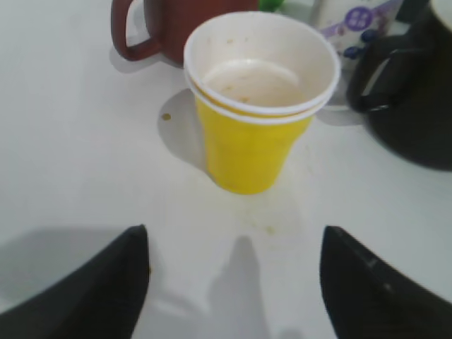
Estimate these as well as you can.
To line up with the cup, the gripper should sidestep right.
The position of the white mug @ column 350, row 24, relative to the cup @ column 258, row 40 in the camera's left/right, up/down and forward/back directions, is 7.2 centimetres right, 3.3 centimetres up and 6.6 centimetres forward.
